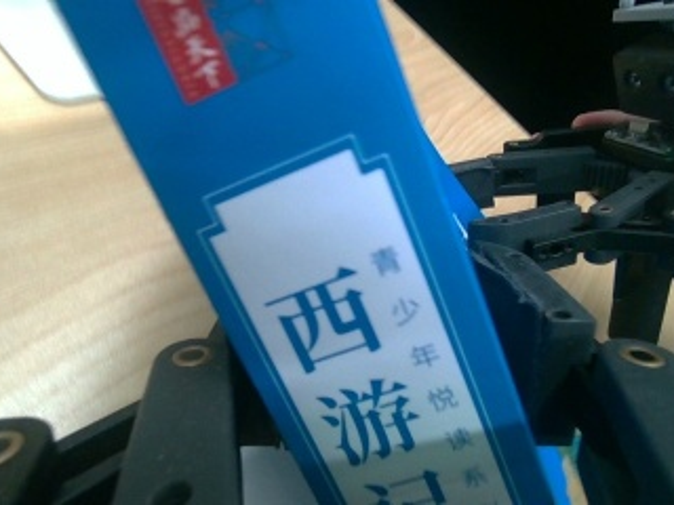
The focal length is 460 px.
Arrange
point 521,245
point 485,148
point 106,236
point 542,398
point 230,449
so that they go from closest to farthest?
point 230,449, point 542,398, point 521,245, point 106,236, point 485,148

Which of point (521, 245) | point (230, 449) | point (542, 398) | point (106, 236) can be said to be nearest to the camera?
point (230, 449)

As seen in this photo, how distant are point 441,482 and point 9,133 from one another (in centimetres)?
20.7

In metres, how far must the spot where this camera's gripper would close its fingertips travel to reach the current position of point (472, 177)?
0.121

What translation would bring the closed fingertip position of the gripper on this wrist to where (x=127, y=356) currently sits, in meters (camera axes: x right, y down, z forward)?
(-0.084, 0.029, 0.048)

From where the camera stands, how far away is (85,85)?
217 mm

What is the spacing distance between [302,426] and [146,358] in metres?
0.114

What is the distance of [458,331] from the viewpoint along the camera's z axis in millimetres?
66

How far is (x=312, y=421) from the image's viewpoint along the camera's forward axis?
71mm

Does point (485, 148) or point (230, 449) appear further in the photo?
point (485, 148)

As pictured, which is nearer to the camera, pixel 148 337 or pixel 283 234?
pixel 283 234

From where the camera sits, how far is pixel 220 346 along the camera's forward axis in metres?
0.075

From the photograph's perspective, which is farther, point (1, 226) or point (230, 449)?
point (1, 226)

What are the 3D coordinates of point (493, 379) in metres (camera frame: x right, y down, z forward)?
(0.024, 0.019, 0.069)

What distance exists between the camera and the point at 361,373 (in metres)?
0.069

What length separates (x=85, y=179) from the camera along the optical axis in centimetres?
19.2

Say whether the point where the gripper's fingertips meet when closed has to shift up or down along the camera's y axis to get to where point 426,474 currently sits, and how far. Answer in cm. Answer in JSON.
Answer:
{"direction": "down", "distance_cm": 2.9}

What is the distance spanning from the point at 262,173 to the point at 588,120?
0.225 meters

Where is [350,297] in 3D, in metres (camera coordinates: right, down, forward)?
(0.002, 0.006, 0.065)

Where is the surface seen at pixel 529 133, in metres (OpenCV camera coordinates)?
(0.209, -0.129, 0.492)

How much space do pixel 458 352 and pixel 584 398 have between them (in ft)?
0.080

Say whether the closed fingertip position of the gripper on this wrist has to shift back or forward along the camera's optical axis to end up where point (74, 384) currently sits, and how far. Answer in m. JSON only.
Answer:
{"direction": "forward", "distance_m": 0.036}

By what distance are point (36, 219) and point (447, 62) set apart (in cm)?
39.7

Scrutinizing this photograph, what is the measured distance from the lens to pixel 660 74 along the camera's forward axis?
0.186m

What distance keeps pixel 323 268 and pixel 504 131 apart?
0.408 meters

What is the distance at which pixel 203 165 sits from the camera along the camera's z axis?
7.2cm

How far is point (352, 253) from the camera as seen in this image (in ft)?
0.208
